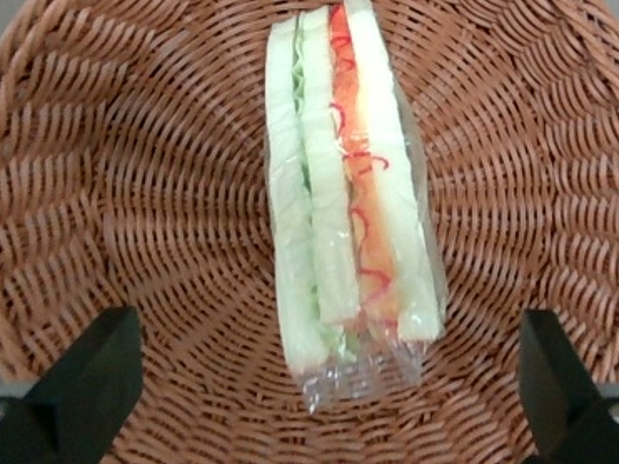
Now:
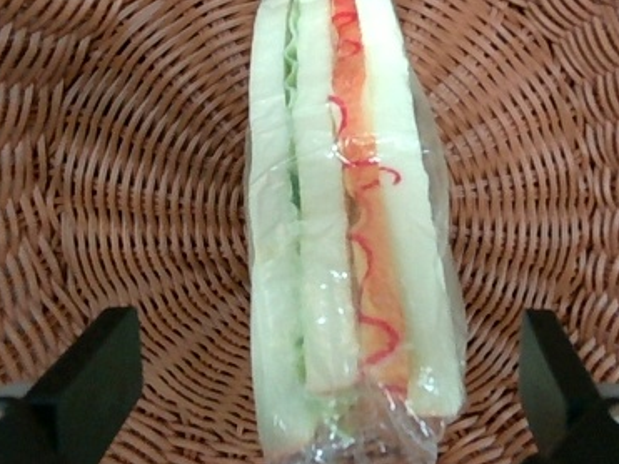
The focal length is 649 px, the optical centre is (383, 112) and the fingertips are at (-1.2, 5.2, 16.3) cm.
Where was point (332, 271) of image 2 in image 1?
[338, 232]
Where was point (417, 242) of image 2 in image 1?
[403, 211]
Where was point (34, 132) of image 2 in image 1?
[82, 144]
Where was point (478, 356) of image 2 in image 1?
[461, 325]
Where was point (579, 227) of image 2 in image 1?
[543, 212]
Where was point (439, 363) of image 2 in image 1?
[421, 299]
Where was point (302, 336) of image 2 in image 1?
[316, 284]
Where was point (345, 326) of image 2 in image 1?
[349, 271]
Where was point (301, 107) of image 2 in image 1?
[308, 113]
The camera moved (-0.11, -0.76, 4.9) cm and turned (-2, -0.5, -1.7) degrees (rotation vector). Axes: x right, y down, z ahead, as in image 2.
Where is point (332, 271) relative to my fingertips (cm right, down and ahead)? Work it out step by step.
Match in image 1: (338, 232)
Lens distortion: small
Corrected for the turn = (338, 232) rotated by (2, 0.5, 1.7) degrees = (341, 207)
Disparity in y = 207 - 271 = -64 px
Pixels from centre = 207 - 112 = 95 px
Depth = (focal length * move down - pixels from centre * move ahead) / disparity = (649 * (-0.76) - 95 * 4.9) / (-64) = (-493.24 - 465.5) / (-64) = -958.74 / (-64) = 15.0 cm
Right of the camera = (x - centre x) * depth / focal length = (332 - 383) * 15.0 / 649 = -1.2 cm
Down from the camera = (y - centre y) * depth / focal length = (271 - 112) * 15.0 / 649 = 3.7 cm
Offset = (right, down, depth) - fingertips = (-1.2, 3.7, 15.0) - (-1.2, 5.2, 16.3) = (0.0, -1.5, -1.3) cm
Would the fingertips close on that exact spot? maybe
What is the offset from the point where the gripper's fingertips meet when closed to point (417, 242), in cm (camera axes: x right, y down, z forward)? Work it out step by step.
Match in image 1: (403, 211)
Lens distortion: small
Corrected for the turn = (403, 211) rotated by (2, 0.5, 1.7) degrees = (406, 189)
Disparity in y = 189 - 242 = -53 px
Pixels from centre = 189 - 112 = 77 px
Depth = (focal length * move down - pixels from centre * move ahead) / disparity = (649 * (-0.76) - 77 * 4.9) / (-53) = (-493.24 - 377.3) / (-53) = -870.54 / (-53) = 16.4 cm
Right of the camera = (x - centre x) * depth / focal length = (417 - 383) * 16.4 / 649 = 0.9 cm
Down from the camera = (y - centre y) * depth / focal length = (242 - 112) * 16.4 / 649 = 3.3 cm
Offset = (right, down, depth) - fingertips = (0.9, 3.3, 16.4) - (-1.2, 5.2, 16.3) = (2.1, -1.9, 0.1) cm
Would the fingertips close on that exact spot? no
